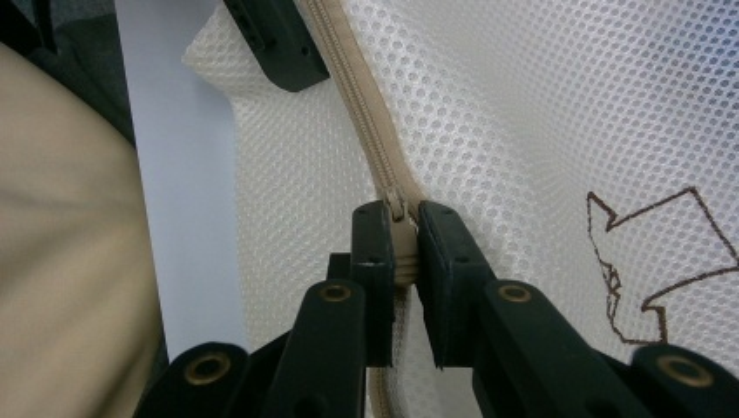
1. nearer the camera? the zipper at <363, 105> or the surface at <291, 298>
zipper at <363, 105>
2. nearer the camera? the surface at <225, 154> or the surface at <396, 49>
surface at <396, 49>
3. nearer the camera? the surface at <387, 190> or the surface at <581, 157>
surface at <387, 190>
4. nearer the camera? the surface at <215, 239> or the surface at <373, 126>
surface at <373, 126>
